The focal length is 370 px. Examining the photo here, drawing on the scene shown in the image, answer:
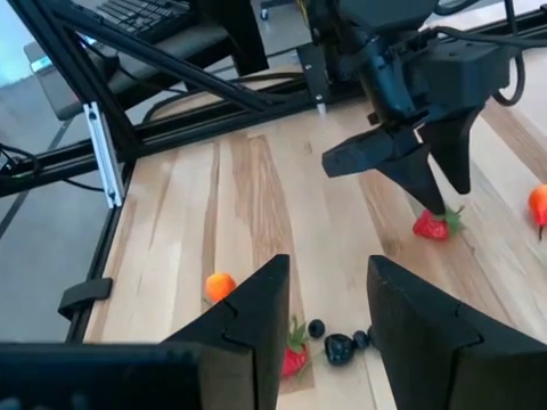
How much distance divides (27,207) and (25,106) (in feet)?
5.320

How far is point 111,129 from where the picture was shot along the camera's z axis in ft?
1.859

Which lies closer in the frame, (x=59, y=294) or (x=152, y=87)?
(x=152, y=87)

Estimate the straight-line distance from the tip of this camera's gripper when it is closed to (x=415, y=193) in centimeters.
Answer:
23.1

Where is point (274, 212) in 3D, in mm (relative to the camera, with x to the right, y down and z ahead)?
(1, 9, 437)

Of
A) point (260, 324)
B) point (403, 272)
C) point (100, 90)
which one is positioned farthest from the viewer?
point (100, 90)

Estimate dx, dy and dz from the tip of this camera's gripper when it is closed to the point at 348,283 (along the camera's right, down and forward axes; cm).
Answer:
(5.4, 5.5, 23.7)

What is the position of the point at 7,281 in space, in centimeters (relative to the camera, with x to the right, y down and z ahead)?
(-123.2, 35.7, 177.1)

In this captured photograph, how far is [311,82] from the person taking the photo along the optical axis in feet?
1.873

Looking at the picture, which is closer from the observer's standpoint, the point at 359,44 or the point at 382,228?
the point at 359,44

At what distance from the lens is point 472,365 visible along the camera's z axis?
5.2 centimetres

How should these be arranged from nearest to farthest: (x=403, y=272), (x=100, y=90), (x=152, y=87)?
(x=403, y=272) → (x=100, y=90) → (x=152, y=87)

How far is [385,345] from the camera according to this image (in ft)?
0.286

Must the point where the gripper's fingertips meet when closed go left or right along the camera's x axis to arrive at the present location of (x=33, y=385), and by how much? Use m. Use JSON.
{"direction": "left", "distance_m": 0.040}

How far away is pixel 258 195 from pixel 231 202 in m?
0.035

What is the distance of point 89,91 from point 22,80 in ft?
13.301

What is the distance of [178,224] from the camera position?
0.470m

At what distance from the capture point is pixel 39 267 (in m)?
1.781

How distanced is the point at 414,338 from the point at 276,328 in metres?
0.028

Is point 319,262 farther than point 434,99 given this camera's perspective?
Yes

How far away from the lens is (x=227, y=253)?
414mm

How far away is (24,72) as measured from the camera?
3668mm

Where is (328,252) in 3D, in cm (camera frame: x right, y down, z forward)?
(5.7, 4.8, 37.6)

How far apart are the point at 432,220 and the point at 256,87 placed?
0.425 metres

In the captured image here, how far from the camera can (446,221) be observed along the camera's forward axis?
1.158ft

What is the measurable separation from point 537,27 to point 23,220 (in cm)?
238.7

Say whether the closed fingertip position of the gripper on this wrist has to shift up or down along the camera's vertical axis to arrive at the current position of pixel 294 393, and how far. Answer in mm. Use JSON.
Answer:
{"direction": "down", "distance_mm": 131}
